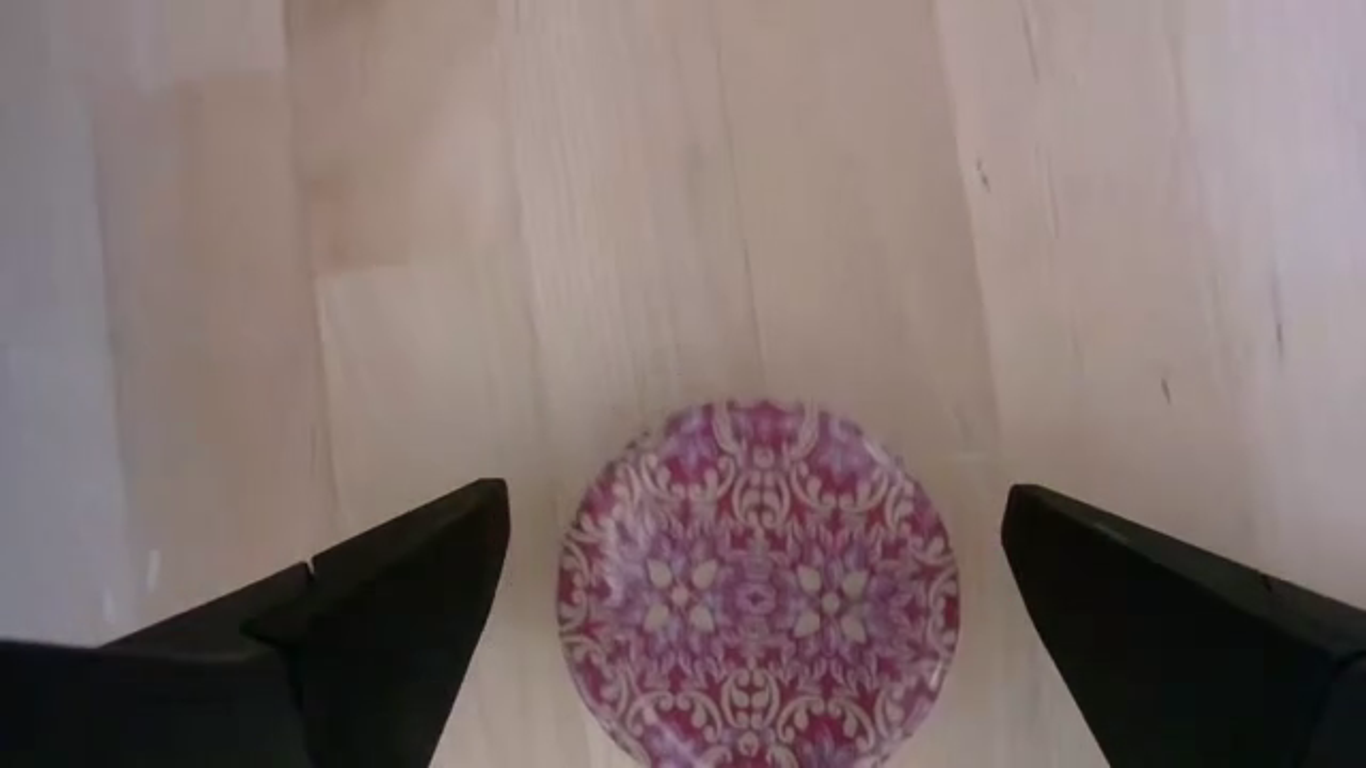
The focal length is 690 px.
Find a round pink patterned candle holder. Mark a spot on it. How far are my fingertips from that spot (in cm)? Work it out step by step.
Where the fingertips would meet: pixel (753, 512), depth ≈ 11.0 cm
Round pink patterned candle holder: pixel (807, 566), depth ≈ 10.3 cm
Forward = object depth - fingertip depth = 10.3 - 11.0 = -0.7 cm
Right of the fingertips ≈ 0.8 cm
Down from the fingertips ≈ 0.7 cm
Total distance = √(forward² + right² + down²) = √((-0.7)² + 0.8² + 0.7²) = 1.3 cm
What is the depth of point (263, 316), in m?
0.151
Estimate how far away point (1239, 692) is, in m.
0.066
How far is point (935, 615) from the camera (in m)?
0.100
